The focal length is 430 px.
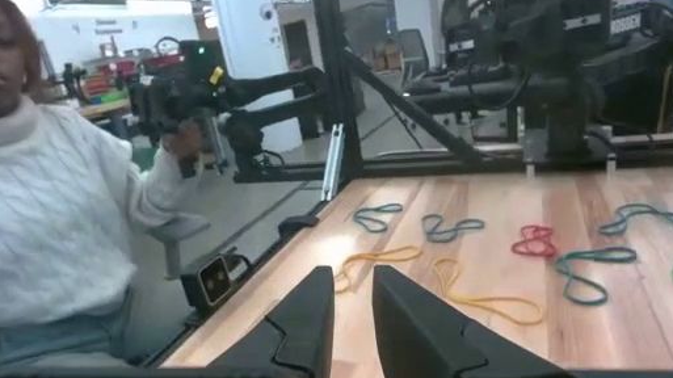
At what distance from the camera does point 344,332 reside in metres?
0.387

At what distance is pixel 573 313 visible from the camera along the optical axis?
0.366 metres

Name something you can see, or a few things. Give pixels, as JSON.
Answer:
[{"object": "white sweater", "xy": [9, 219]}]

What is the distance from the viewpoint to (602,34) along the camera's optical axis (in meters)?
0.498

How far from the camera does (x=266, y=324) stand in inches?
2.82

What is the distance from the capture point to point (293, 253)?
0.558m

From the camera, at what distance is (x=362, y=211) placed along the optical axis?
657 millimetres

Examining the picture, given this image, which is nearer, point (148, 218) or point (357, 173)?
point (148, 218)

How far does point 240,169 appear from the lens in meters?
0.928

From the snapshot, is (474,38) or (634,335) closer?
(634,335)

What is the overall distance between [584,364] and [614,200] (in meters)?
0.320

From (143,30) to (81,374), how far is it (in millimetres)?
4759

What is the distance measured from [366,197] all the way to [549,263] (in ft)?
1.061

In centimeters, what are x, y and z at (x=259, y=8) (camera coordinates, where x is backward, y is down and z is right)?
(-365.7, -152.7, -66.1)

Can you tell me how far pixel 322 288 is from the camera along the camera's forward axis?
8.9 centimetres

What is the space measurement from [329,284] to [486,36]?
517mm

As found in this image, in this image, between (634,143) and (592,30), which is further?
(634,143)

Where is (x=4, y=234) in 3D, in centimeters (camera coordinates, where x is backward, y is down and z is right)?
(-56.3, 6.2, -46.2)
